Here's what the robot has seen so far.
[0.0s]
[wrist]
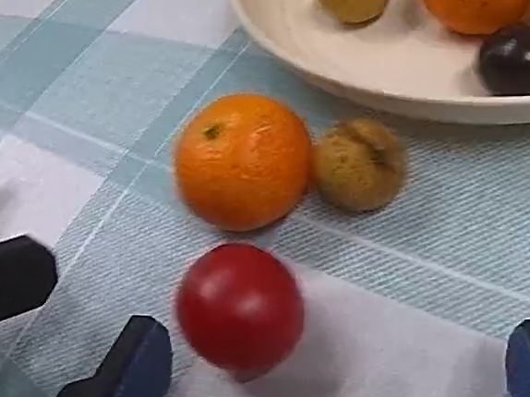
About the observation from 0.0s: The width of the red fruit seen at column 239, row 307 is 1.3 inches.
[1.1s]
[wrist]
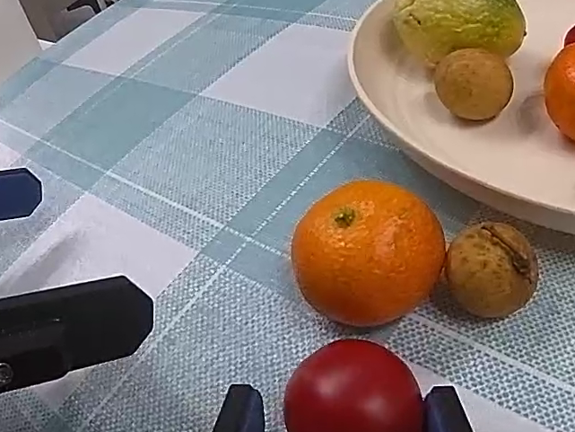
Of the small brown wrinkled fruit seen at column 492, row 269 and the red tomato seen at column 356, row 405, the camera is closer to the red tomato.
